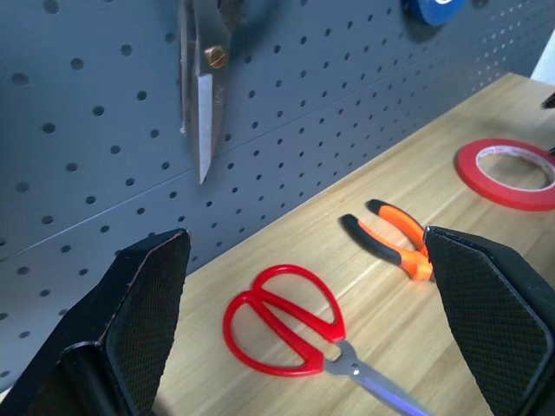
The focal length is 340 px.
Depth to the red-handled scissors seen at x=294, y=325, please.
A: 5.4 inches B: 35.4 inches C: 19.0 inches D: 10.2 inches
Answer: D
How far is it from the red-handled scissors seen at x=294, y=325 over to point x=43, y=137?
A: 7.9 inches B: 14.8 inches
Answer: A
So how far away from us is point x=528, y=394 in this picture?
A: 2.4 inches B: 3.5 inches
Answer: A
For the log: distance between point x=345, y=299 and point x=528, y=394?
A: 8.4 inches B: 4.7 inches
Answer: A
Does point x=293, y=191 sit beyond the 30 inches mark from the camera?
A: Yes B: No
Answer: B
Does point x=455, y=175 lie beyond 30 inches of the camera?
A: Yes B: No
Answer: B
